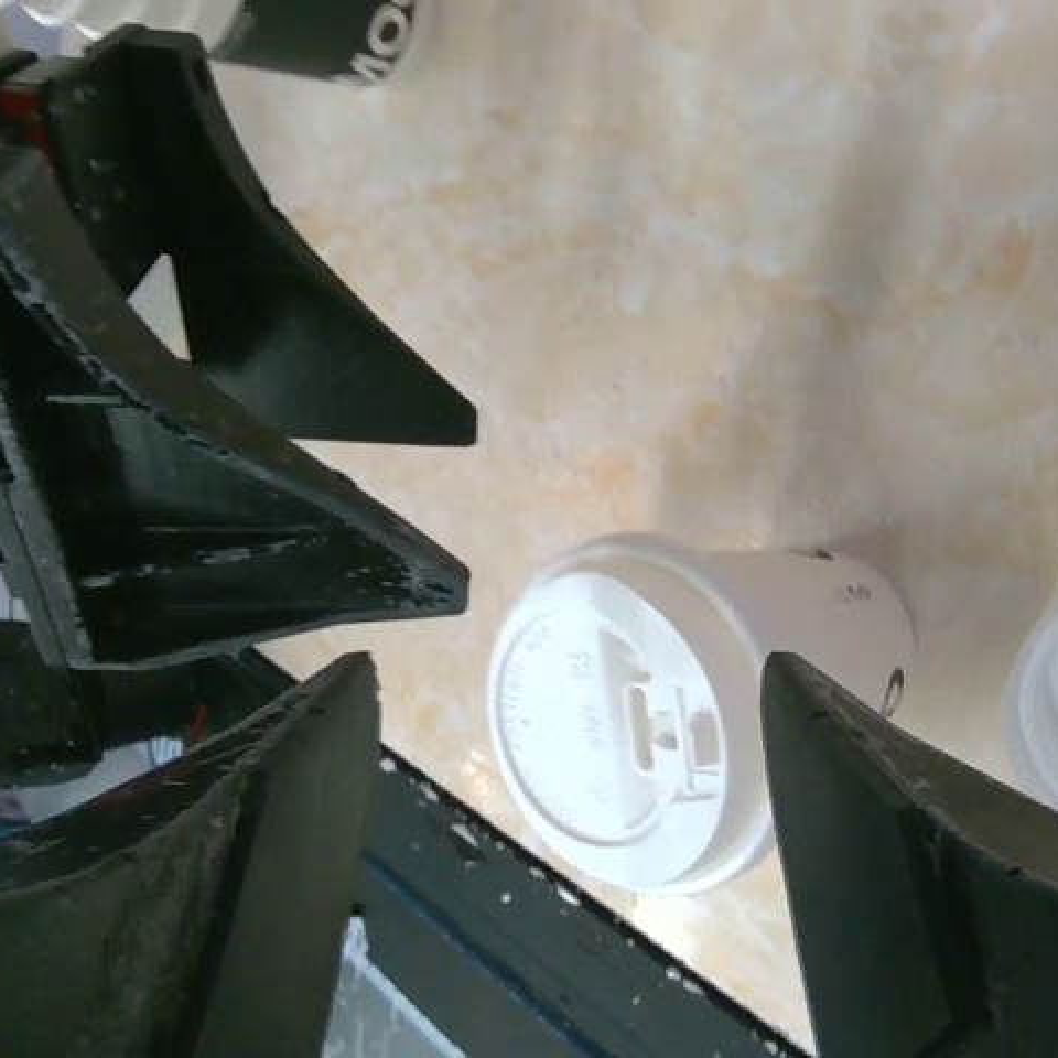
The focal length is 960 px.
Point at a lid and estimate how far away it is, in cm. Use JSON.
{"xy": [624, 754], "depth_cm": 22.9}
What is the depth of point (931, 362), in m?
0.289
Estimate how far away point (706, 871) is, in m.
0.216
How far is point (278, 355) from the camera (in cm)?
25.3
